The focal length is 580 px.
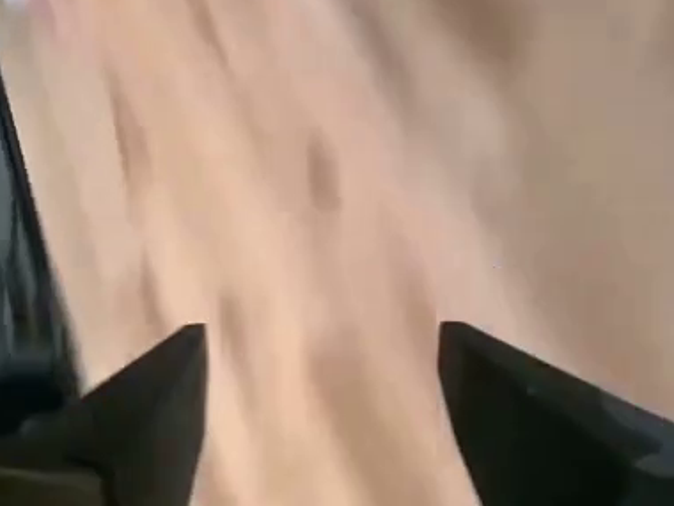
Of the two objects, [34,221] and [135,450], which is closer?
[135,450]

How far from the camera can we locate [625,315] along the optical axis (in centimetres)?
30.0

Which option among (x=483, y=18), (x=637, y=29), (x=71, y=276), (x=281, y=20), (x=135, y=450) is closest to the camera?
(x=135, y=450)

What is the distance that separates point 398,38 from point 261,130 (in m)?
0.109

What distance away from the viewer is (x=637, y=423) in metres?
0.072

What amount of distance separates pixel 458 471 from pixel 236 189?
0.750 ft

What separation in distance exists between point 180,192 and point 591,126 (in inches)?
10.79

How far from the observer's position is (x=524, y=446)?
80 mm

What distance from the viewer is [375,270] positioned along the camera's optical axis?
35.4cm

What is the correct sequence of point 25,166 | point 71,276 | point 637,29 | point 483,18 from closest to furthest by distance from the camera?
point 637,29
point 483,18
point 71,276
point 25,166

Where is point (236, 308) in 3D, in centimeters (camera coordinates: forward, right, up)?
(39.0, -6.9, -3.8)

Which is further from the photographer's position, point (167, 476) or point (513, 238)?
point (513, 238)

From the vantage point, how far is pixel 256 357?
0.378m

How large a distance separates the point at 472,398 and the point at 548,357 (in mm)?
235

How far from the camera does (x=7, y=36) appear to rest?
539mm

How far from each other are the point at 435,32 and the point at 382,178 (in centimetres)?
9.5

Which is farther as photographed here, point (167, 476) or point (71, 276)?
point (71, 276)

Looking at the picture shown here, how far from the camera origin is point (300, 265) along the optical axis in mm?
375

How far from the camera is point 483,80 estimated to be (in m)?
0.345

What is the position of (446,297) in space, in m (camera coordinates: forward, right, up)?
(0.336, 0.061, -0.025)

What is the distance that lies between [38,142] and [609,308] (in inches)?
18.48

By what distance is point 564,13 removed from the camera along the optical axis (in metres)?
0.332

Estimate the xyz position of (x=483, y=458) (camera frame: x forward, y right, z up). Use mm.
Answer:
(92, 23, -32)
